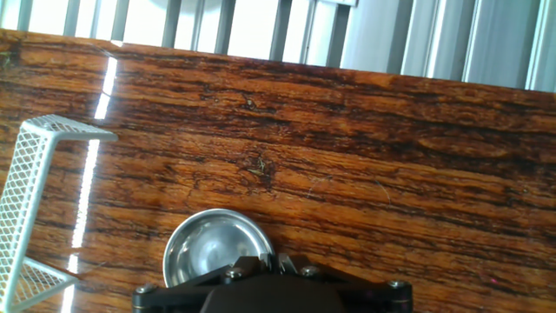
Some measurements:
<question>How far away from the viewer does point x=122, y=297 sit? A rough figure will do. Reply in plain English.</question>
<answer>The camera is 0.29 meters from point x=122, y=297.</answer>
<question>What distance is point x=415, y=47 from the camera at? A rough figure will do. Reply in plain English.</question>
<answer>That's 0.26 meters.</answer>
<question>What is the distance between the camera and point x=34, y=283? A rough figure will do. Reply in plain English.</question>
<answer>About 0.29 meters from the camera.</answer>
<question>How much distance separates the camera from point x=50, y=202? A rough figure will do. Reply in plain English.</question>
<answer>0.30 meters or so.</answer>
